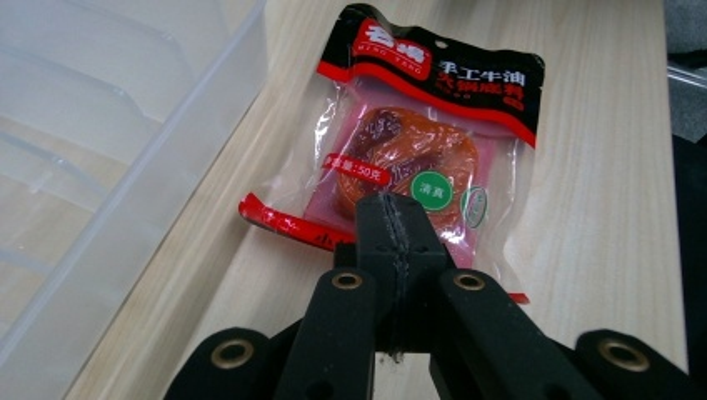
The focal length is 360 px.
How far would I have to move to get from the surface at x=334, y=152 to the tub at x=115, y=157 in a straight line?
0.103 metres
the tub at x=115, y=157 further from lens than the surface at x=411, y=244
Yep
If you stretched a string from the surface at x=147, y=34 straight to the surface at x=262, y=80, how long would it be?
0.079 metres
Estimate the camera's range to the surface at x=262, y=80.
0.178 metres
